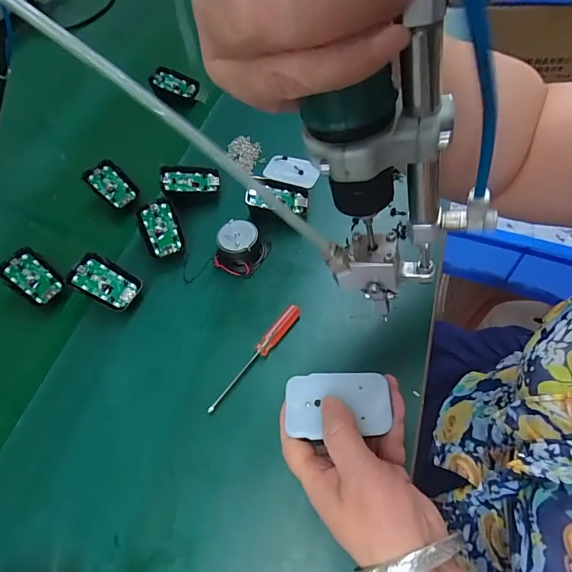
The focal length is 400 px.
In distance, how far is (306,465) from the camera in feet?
0.84

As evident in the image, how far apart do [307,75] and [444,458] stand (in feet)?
1.18

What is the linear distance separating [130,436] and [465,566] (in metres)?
0.29

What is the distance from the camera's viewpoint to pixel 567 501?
0.21 meters

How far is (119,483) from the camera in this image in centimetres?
33.7

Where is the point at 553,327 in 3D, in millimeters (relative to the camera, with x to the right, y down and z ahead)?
(180, 28, 272)

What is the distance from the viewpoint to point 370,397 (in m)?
0.27

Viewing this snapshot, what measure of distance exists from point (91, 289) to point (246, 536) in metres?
0.28

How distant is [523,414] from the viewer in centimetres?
25.3

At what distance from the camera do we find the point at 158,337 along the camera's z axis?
0.41m

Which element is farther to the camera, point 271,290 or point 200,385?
point 271,290

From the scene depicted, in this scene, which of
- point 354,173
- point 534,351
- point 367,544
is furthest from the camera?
point 534,351

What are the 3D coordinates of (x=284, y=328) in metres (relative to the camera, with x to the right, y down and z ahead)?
(-0.001, 0.042, 0.393)

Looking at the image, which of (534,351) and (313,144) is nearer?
(313,144)

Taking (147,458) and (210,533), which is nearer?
(210,533)

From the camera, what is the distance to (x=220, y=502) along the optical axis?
1.060 ft

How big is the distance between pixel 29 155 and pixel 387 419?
0.71m

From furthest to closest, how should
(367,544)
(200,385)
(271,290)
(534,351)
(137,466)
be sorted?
(271,290), (200,385), (137,466), (534,351), (367,544)

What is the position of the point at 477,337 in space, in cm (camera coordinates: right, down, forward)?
(25.4, 6.8, 53.3)

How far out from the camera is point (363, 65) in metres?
0.12

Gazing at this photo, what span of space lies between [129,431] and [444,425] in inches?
11.59

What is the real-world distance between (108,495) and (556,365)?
0.35 meters

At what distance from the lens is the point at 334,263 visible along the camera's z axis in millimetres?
228
